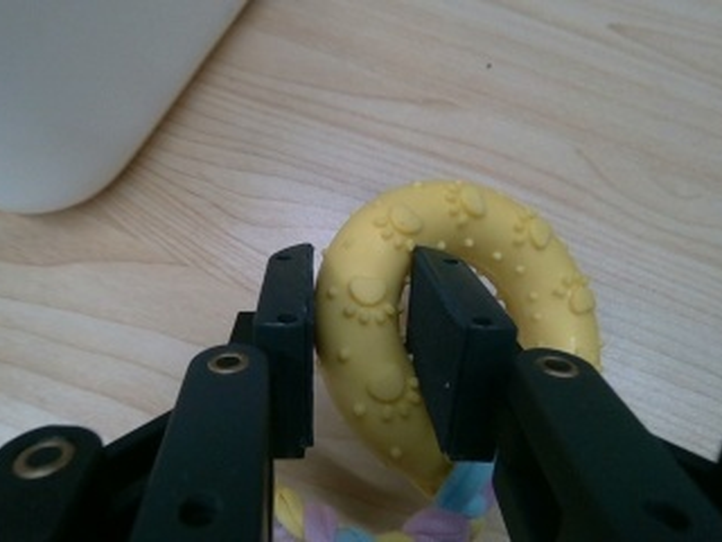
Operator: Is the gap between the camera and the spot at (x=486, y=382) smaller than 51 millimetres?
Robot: No
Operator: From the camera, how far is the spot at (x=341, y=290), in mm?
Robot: That's 96 millimetres.
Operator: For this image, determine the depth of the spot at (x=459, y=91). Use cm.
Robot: Around 18.0 centimetres.
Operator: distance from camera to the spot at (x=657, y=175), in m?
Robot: Maybe 0.169 metres.
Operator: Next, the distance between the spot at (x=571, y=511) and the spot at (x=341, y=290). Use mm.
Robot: About 54 millimetres.
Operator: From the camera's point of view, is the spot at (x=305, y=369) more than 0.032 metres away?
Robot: Yes
